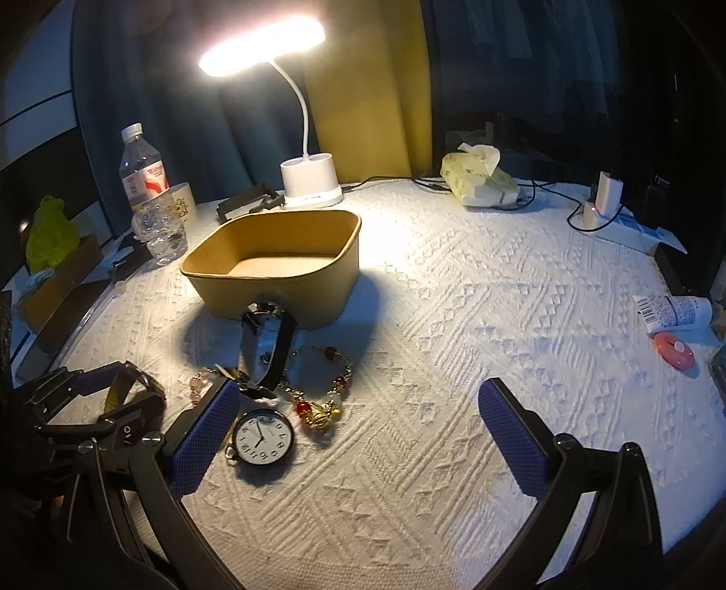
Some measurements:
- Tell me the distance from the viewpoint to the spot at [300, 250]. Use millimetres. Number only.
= 299
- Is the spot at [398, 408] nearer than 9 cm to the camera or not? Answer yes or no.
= No
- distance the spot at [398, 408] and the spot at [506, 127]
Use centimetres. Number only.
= 53.8
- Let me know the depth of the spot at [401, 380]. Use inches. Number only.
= 6.8
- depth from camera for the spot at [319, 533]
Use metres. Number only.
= 0.104
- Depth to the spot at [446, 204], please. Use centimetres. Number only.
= 37.6
